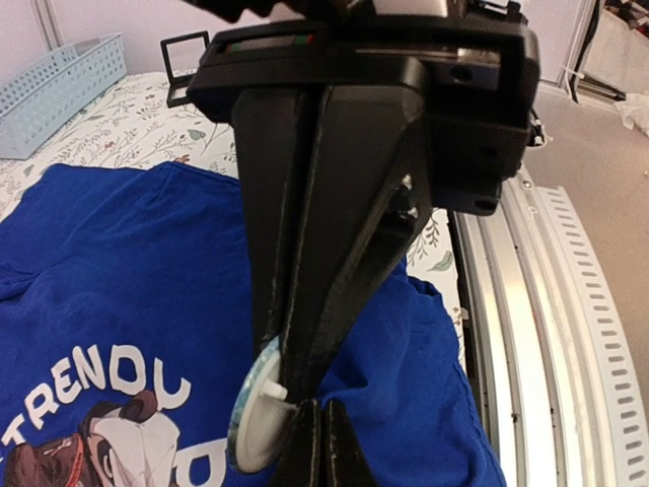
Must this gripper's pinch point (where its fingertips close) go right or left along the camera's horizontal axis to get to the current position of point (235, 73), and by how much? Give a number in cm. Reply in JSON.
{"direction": "left", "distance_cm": 2.5}

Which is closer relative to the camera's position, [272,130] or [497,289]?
[272,130]

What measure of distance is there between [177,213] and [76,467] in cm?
20.8

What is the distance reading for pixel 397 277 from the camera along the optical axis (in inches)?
8.25

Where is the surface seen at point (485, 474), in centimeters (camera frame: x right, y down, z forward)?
(8.2, 11.8, 13.3)

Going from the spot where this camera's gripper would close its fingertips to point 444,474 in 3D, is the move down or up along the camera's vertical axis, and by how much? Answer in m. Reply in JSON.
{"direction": "down", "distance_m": 0.063}

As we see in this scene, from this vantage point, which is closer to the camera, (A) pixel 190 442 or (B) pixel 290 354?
(B) pixel 290 354

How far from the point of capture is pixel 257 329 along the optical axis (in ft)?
0.273

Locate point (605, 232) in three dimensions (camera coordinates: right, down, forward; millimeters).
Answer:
(277, -6, 259)

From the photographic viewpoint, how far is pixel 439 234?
26.0 centimetres

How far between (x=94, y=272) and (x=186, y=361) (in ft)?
0.385

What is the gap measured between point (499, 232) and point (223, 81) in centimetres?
24.8

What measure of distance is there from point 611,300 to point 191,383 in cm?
31.5

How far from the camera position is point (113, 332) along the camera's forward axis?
0.198 m

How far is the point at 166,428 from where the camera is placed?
0.161m

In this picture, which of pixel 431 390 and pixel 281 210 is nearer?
pixel 281 210

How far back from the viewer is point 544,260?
0.239 meters

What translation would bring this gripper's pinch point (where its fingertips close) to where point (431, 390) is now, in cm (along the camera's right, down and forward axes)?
(5.9, 3.0, 7.4)

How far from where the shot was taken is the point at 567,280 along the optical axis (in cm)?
22.5

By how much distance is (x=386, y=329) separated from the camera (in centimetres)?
18.3

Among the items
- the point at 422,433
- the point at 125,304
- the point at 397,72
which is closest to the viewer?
the point at 397,72

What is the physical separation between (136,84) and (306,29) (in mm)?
545

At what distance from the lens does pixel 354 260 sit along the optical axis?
3.08 inches

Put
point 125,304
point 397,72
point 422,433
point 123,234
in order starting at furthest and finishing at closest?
point 123,234 > point 125,304 > point 422,433 > point 397,72

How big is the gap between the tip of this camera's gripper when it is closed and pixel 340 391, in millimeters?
67

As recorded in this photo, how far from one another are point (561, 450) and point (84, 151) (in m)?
0.544

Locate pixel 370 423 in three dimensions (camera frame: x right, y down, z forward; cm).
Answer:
(2.4, 9.1, 15.3)
